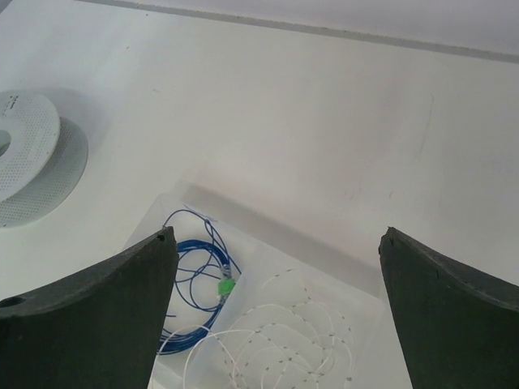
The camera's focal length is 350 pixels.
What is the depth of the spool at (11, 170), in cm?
52.6
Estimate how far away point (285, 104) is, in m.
0.533
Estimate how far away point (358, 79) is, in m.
0.536
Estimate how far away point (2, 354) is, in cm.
5.4
